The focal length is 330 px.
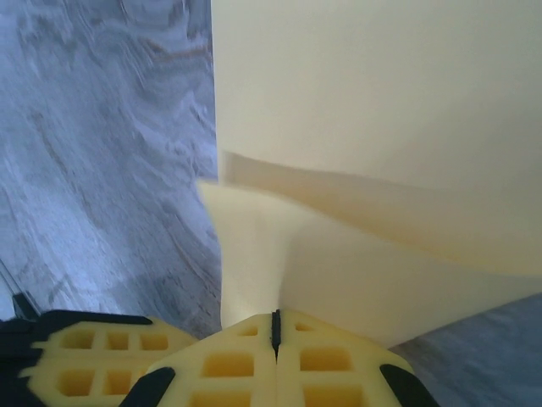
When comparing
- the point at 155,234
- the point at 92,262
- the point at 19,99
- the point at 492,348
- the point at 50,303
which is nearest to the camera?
the point at 492,348

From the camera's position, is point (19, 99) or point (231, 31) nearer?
point (231, 31)

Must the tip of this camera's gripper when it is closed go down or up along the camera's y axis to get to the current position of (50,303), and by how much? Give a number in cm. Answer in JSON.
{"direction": "down", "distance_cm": 6.3}

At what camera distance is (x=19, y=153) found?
0.957 ft

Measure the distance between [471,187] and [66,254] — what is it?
27.6cm

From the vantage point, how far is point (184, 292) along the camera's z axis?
0.14m

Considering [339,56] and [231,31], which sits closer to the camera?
[339,56]

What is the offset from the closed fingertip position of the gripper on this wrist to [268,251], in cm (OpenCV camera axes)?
(-0.2, -2.1, 0.4)

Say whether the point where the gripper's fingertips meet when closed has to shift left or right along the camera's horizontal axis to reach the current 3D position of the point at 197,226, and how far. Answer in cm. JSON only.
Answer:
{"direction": "left", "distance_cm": 2.9}

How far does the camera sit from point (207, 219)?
0.12 metres

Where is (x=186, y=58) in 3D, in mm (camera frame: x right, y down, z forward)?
(-29, -50, 112)

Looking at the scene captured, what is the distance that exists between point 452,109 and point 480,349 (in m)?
0.05

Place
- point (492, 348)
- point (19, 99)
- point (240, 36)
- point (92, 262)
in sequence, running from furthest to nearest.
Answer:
point (19, 99) → point (92, 262) → point (240, 36) → point (492, 348)

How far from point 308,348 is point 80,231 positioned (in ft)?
0.66

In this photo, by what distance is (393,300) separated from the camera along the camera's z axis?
75mm

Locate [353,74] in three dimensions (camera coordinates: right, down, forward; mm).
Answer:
(18, -29, 74)

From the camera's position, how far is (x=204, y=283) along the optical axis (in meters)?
0.13

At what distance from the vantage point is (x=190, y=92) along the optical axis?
4.50 inches

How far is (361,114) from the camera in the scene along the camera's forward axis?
0.07 m

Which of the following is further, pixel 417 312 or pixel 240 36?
pixel 240 36

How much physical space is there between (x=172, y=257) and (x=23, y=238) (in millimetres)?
307

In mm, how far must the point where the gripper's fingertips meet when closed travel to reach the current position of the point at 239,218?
35

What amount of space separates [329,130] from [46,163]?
9.66 inches

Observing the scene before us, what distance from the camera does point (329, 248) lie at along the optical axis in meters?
0.08

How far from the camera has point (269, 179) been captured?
9.7 cm

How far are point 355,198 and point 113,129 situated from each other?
131 millimetres

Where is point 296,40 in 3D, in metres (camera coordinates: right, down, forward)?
(0.006, -0.041, 0.082)
